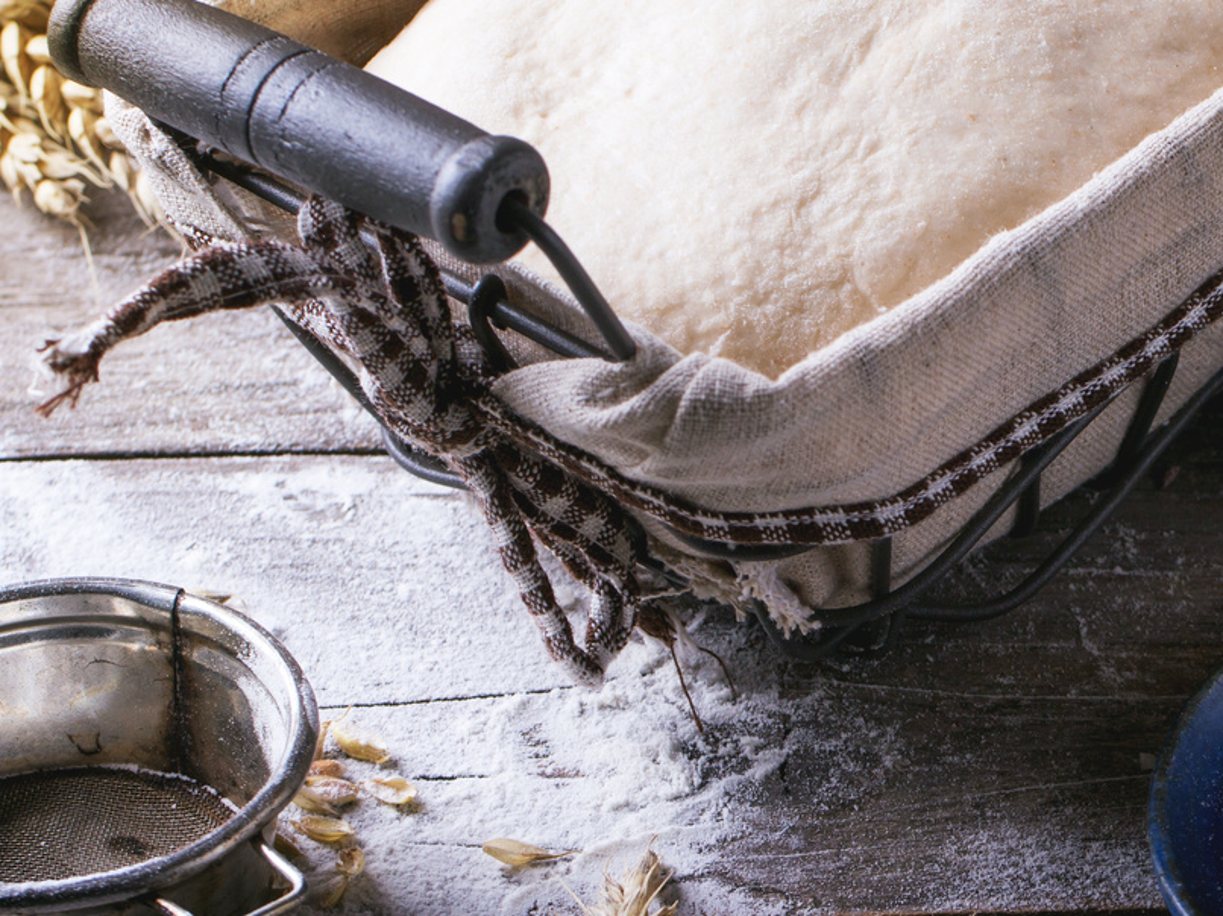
Tip to tip, the basket handle rod seen at (299, 114) measures about 9.9 cm.
To fit around the checkered cloth seen at (410, 399), the fingers should spread 2.4 cm.
From the viewpoint of this photo, the linen cloth lining basket seen at (1011, 302) is 59.5 cm away.
